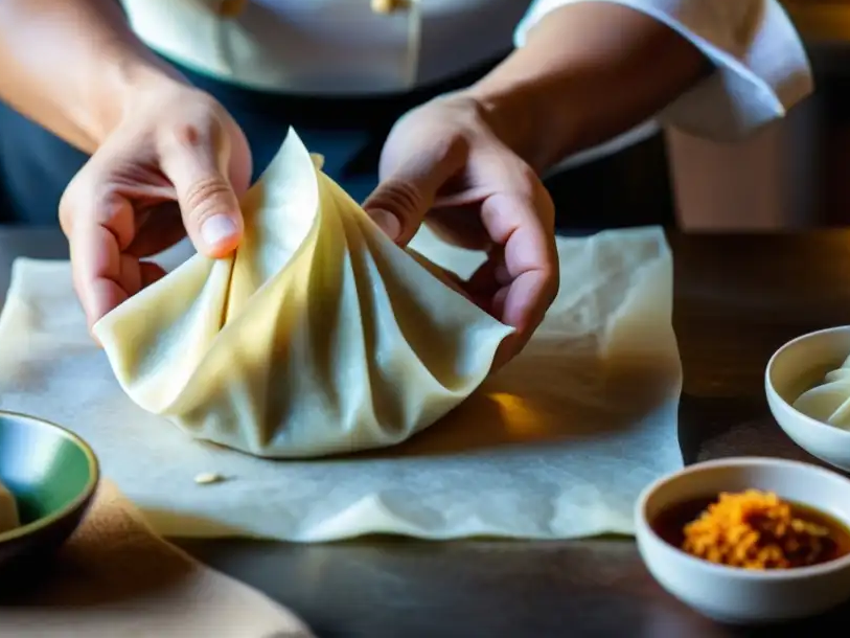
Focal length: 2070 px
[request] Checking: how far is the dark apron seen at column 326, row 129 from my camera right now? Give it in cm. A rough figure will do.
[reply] approximately 109 cm
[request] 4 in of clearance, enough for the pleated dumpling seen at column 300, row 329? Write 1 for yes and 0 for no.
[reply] 0
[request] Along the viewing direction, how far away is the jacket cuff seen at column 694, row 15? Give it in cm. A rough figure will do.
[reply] approximately 102 cm
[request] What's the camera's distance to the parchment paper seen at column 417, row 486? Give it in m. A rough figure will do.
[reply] approximately 0.82 m
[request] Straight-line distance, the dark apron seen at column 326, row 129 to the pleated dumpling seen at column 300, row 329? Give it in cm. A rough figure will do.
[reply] approximately 26 cm
